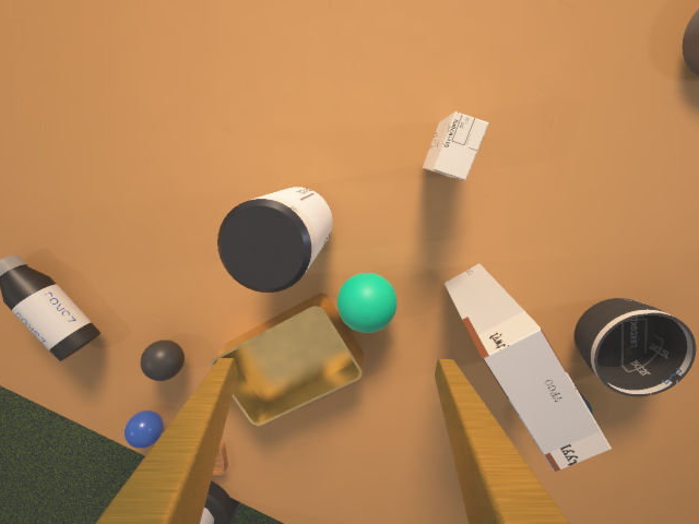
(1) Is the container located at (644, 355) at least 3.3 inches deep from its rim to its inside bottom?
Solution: No.
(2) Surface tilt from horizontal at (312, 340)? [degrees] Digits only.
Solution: 0
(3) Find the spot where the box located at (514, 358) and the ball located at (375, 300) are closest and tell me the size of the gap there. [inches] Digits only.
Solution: 1.9
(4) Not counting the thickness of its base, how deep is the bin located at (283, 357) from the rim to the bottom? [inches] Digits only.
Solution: 1.3
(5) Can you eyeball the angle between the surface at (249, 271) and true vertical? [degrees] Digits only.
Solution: 90
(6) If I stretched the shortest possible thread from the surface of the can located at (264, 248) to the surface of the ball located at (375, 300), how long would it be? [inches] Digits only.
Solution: 1.5
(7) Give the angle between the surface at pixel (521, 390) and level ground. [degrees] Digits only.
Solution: 0
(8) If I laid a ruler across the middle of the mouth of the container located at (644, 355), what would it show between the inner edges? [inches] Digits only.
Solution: 3.0
